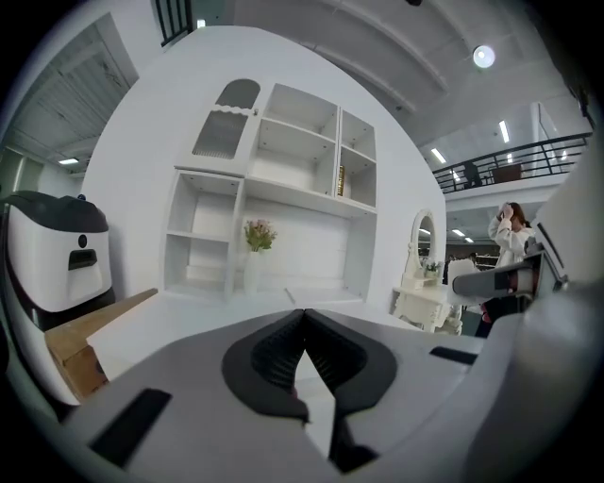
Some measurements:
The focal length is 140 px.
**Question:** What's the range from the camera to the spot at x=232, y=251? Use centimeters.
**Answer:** 51.2

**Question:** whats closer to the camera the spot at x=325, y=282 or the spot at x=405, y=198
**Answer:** spot at x=325, y=282

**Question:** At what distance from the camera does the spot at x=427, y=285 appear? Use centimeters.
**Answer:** 117.1

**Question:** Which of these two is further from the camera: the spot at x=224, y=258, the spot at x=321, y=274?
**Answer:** spot at x=321, y=274

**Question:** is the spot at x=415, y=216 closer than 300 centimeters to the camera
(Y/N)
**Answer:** Y

